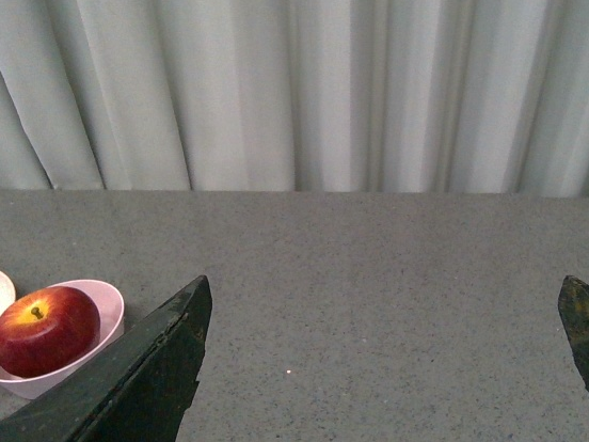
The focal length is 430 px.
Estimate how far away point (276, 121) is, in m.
0.659
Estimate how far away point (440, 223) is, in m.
0.631
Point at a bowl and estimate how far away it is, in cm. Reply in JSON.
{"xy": [105, 295], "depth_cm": 44.7}
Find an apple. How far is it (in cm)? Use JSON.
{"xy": [48, 327], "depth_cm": 35.9}
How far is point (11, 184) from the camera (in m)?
0.706
